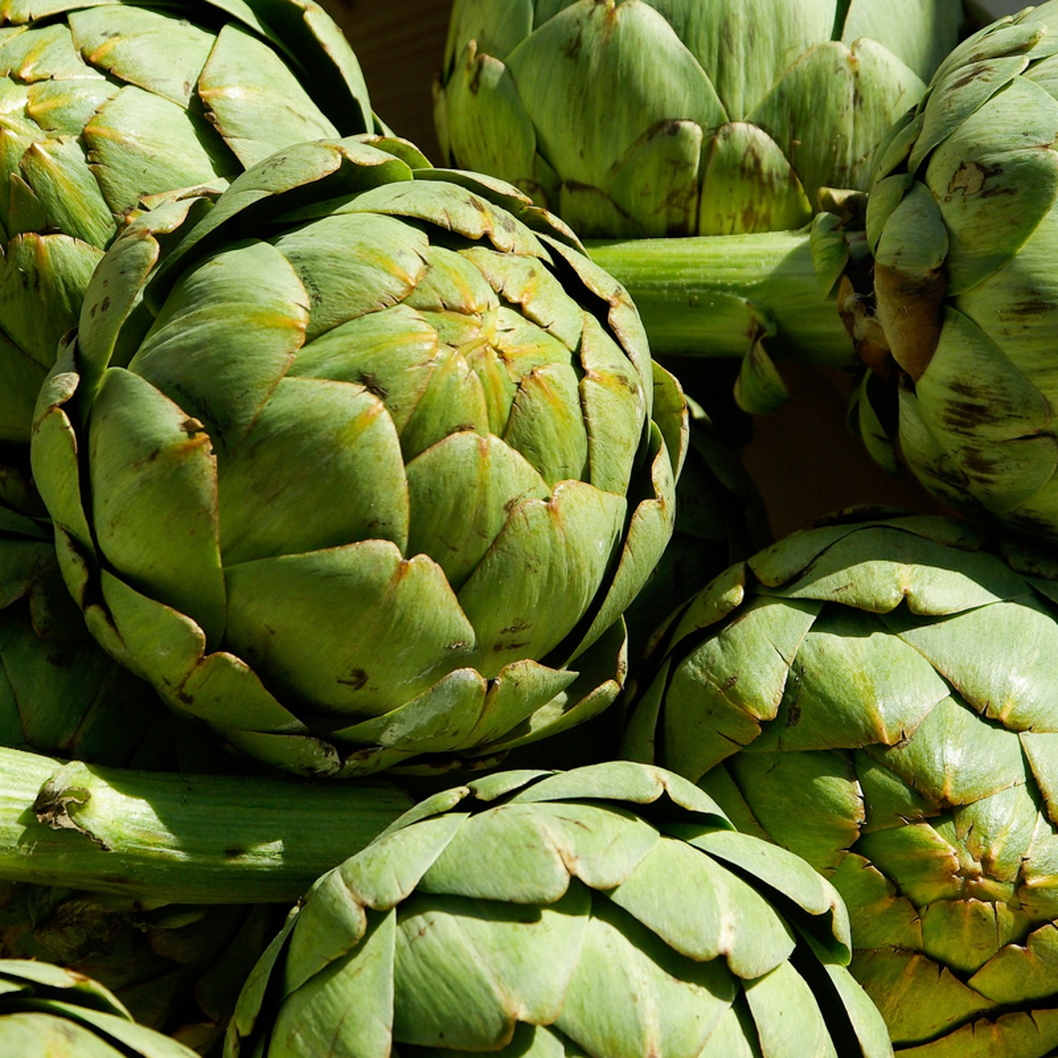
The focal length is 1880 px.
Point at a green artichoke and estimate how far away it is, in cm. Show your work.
Location: (361, 462)
Endpoints: (91, 282), (620, 642)
Span in the image = sqrt((620 - 91)**2 + (642 - 282)**2) = 640 px
True span ~ 9.8 cm
Distance from the camera = focal length * true span / span in the image = 1880 * 9.8 / 640 = 28.8 cm
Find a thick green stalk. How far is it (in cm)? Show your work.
Location: (730, 295)
Endpoints: (593, 258), (844, 327)
Span in the image = sqrt((844 - 593)**2 + (327 - 258)**2) = 260 px
True span ~ 4.9 cm
Distance from the camera = focal length * true span / span in the image = 1880 * 4.9 / 260 = 35.4 cm
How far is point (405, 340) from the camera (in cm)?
28.6
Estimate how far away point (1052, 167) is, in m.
0.301
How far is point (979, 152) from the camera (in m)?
0.307
